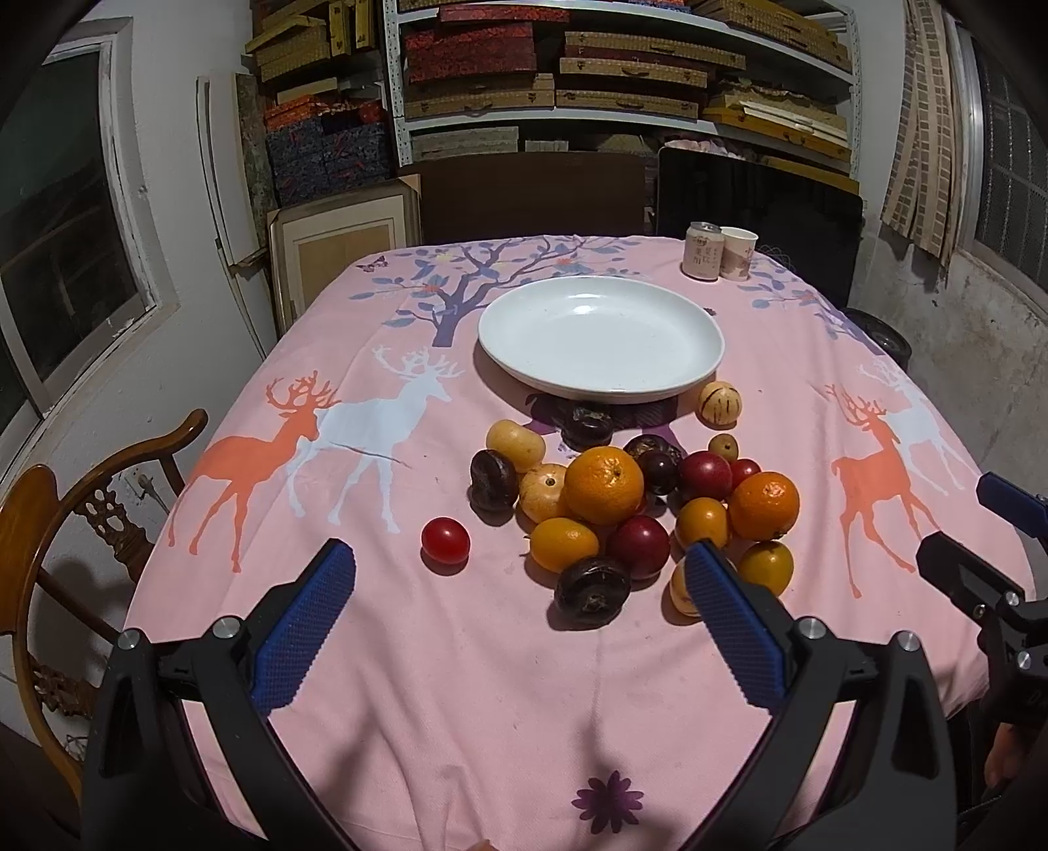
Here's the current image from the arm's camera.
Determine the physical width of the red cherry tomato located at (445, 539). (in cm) ~3.0 centimeters
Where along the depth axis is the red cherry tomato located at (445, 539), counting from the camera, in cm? ~23.5 centimeters
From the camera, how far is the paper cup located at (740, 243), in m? ~0.538 meters
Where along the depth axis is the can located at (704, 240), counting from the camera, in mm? ~537 millimeters
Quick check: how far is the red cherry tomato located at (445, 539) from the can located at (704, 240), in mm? ~583 millimeters
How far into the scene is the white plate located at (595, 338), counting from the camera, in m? ~0.432 meters
